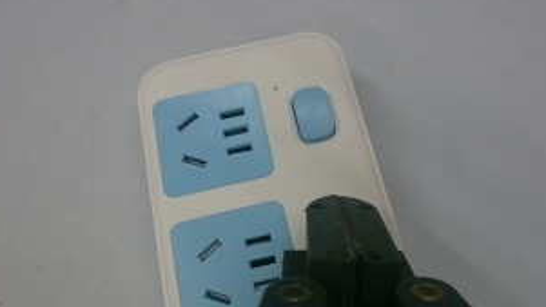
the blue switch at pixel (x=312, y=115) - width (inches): 0.4
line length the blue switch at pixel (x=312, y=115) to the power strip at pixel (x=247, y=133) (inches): 0.8
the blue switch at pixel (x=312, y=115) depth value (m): 0.123
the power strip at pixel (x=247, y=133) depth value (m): 0.124
